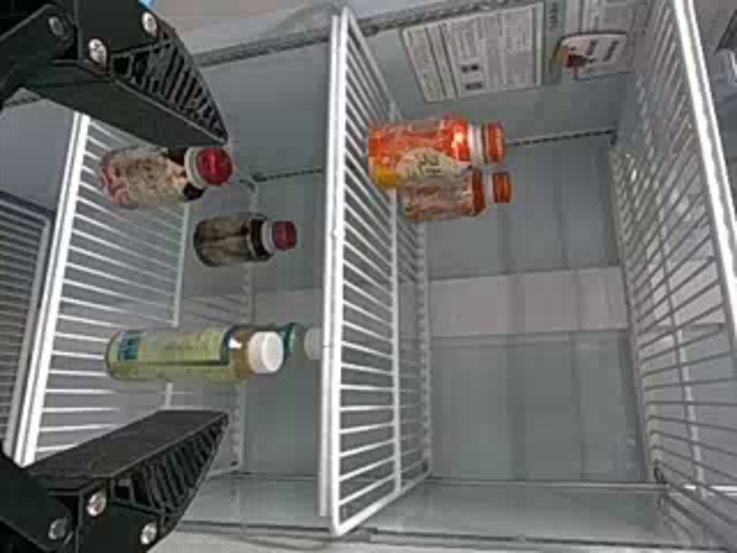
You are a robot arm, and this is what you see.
Prompt: Between pixel (224, 199) and pixel (609, 330), what's closest to the camera?
Response: pixel (609, 330)

Prompt: what is distance of pixel (457, 245) to the camera
Give it in centimetres.
Response: 73.3 cm

Prompt: Please report the distance between the lens and pixel (275, 452). Give it in centimetres.
Response: 75.1 cm

Prompt: Measure pixel (14, 180) to pixel (224, 199), straight line. Give it in centimetres.
Response: 36.7 cm

Prompt: depth check: pixel (14, 180) vs pixel (445, 132), which is farther
Response: pixel (14, 180)

